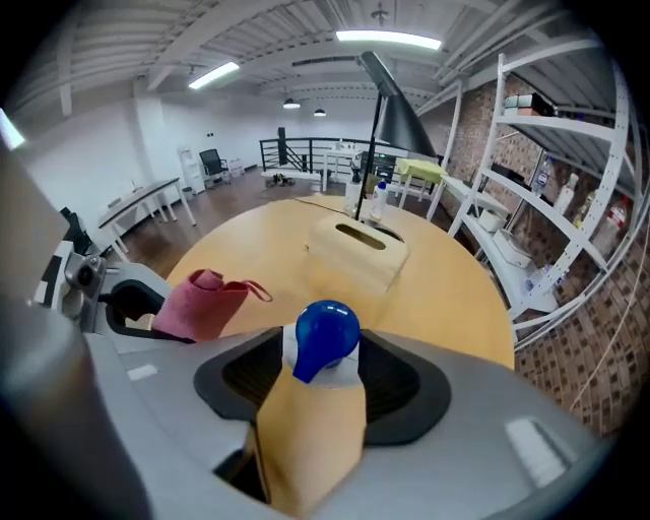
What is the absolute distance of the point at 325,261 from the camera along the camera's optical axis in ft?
1.257

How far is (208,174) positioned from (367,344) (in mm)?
4295

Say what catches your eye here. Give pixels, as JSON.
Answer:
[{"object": "soap dispenser", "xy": [325, 338]}]

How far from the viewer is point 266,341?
0.074 meters

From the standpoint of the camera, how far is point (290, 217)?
1.860ft

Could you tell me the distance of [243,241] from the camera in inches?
18.14

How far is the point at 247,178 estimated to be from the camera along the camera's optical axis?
3516 mm

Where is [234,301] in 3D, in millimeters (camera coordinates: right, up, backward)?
(-78, -41, -123)

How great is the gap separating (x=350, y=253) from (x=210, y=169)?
413.2 centimetres

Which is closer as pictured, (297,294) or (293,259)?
(297,294)

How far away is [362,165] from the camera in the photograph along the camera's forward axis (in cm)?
271.0

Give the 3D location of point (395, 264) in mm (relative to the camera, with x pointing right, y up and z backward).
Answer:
(142, -19, -279)

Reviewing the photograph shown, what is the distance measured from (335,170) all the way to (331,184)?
0.310 meters

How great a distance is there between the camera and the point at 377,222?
54.7cm

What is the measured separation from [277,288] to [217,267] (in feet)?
0.639

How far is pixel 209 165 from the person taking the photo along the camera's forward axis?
276.4 cm

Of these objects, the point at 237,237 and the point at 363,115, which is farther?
the point at 363,115
